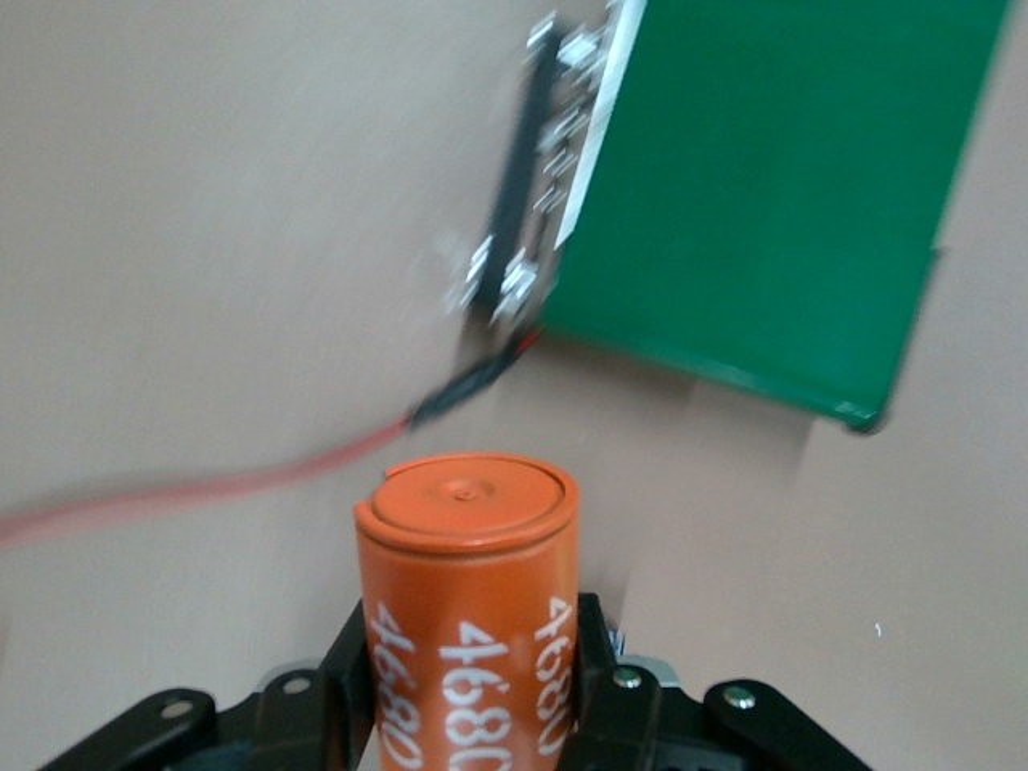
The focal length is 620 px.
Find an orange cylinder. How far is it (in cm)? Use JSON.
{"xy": [466, 537], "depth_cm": 10.5}
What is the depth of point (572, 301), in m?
0.225
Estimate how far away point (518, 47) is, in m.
0.280
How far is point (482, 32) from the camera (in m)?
0.277
